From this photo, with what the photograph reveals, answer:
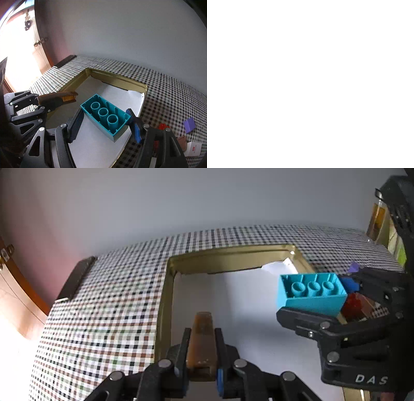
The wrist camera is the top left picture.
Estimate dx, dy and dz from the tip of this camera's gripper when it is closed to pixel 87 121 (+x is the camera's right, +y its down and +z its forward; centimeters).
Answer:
(-3.9, 3.7, 3.8)

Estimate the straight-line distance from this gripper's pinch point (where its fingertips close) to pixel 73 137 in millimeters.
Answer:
74

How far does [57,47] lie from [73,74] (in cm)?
51.3

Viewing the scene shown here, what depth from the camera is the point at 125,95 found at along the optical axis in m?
0.206

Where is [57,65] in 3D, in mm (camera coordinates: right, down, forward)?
(-273, -137, 398)

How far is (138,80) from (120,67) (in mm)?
96

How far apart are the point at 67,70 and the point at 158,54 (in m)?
0.409

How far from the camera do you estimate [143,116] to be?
0.162 metres

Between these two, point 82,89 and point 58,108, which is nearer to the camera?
point 58,108

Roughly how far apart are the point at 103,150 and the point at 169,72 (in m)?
0.363

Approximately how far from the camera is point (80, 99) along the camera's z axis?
0.210 m

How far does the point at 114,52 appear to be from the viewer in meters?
0.357

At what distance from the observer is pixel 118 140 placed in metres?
0.131

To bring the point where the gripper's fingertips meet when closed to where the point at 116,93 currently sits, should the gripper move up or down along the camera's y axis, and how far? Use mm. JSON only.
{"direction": "up", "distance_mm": 24}

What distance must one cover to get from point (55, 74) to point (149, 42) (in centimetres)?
44.7

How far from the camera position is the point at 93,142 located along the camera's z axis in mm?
132

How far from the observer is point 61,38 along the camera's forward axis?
46.9 centimetres

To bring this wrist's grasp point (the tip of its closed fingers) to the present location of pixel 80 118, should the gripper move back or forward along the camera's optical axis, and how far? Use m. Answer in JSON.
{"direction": "back", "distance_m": 0.039}

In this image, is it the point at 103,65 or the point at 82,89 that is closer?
the point at 82,89

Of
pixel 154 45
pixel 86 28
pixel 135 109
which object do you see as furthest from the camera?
pixel 86 28

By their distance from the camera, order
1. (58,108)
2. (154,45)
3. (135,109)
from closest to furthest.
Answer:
1. (135,109)
2. (58,108)
3. (154,45)

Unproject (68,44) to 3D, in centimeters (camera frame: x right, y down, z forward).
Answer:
(-26.5, -32.8, 48.6)

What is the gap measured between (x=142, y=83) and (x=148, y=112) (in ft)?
0.238

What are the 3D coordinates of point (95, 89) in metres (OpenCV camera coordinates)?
(-0.024, 0.004, 0.230)

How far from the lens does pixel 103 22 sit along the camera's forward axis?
0.876ft

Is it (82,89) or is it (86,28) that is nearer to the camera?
(82,89)

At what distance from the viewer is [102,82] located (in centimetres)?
24.7
